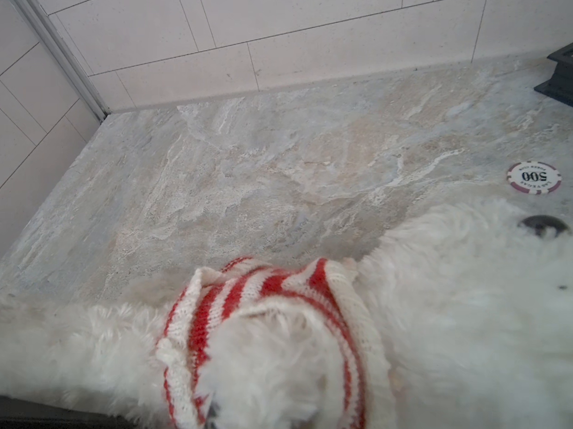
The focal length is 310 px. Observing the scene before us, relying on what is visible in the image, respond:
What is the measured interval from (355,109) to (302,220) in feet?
0.65

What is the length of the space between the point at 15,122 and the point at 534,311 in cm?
75.4

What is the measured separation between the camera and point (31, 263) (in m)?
0.43

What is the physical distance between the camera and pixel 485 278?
133mm

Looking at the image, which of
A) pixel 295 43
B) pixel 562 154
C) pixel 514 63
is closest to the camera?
pixel 562 154

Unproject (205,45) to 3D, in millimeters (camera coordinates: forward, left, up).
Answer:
(554, 151, 285)

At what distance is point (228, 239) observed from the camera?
384 millimetres

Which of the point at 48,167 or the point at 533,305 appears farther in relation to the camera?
the point at 48,167

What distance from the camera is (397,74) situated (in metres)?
0.51

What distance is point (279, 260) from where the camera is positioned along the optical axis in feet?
1.16

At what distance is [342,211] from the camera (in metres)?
0.38

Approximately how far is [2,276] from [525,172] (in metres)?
0.70

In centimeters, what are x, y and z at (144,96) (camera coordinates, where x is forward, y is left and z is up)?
(65.4, 31.9, 24.5)

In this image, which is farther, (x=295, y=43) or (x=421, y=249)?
(x=295, y=43)

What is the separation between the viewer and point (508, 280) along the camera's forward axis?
0.13 metres

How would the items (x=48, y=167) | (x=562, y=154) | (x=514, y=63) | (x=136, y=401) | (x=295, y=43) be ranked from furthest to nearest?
(x=48, y=167)
(x=295, y=43)
(x=514, y=63)
(x=562, y=154)
(x=136, y=401)

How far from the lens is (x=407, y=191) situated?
379 mm

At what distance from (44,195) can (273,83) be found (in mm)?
515

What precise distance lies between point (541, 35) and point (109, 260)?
25.43 inches

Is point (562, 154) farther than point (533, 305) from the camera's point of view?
Yes

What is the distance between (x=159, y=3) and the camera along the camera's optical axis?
1.681 ft

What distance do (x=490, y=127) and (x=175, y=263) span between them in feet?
1.32

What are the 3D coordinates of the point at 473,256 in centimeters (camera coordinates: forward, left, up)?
(13.8, -7.2, -1.6)
